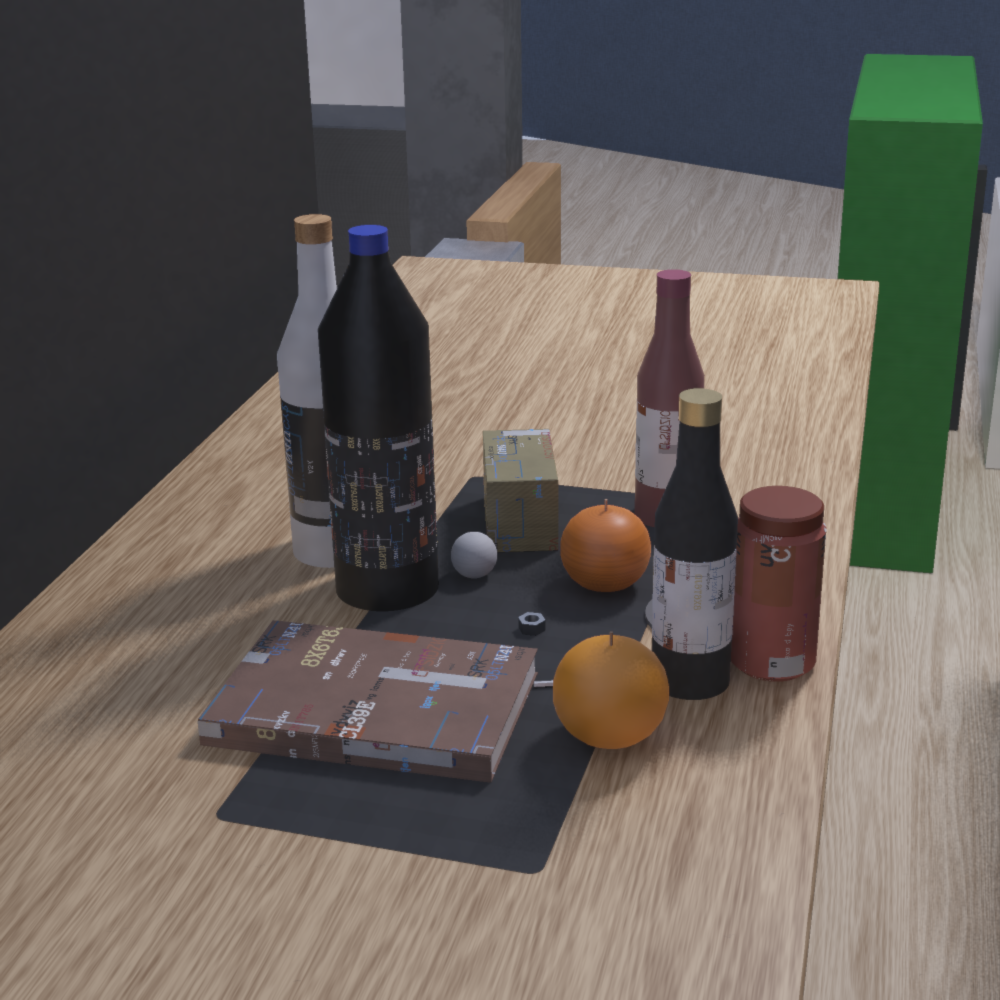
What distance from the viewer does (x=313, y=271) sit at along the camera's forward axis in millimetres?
1290

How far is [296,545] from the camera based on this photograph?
4.558 feet

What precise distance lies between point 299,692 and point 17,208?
0.623 meters

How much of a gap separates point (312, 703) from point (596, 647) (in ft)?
0.693

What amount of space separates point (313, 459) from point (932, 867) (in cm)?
103.2

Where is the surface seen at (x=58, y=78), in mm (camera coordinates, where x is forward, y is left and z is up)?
(1546, 433, 414)

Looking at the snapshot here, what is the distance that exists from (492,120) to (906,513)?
3.414 ft

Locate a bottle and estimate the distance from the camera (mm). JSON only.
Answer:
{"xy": [662, 390], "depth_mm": 1382}

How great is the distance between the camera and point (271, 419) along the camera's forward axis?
1698mm

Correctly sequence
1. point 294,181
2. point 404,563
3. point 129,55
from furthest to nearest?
point 294,181 > point 129,55 > point 404,563

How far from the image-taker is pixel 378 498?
1262 mm

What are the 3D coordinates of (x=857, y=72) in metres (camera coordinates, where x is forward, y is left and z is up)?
(4.827, -1.096, 1.311)

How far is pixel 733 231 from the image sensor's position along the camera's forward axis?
4.569m

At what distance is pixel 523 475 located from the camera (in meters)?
1.379

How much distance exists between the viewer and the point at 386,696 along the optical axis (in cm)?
114.5

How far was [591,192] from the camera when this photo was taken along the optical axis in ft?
16.459

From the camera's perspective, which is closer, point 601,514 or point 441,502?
point 601,514

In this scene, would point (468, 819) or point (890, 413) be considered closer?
point (468, 819)
